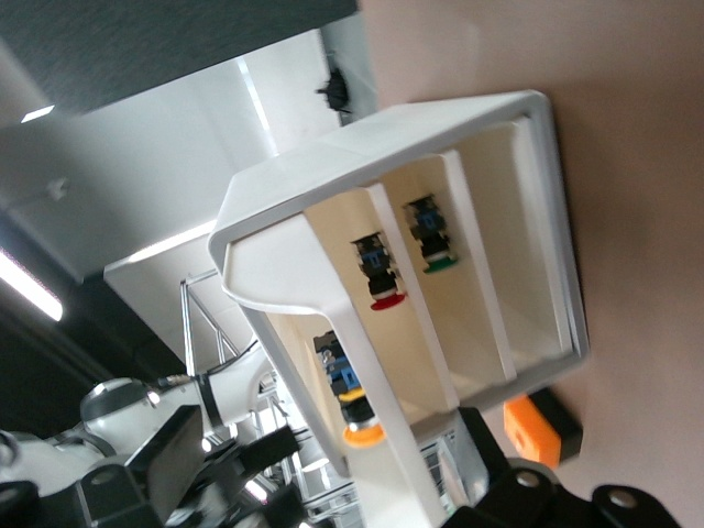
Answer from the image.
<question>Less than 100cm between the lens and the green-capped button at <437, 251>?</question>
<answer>Yes.</answer>
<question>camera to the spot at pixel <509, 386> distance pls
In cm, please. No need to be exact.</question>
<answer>44cm.</answer>
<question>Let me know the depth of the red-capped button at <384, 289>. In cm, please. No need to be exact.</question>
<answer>44cm.</answer>
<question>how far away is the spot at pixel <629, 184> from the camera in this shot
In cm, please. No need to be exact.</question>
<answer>30cm.</answer>
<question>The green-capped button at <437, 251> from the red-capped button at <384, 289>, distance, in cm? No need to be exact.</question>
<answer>7cm.</answer>
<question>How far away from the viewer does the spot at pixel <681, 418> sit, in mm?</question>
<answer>346mm.</answer>
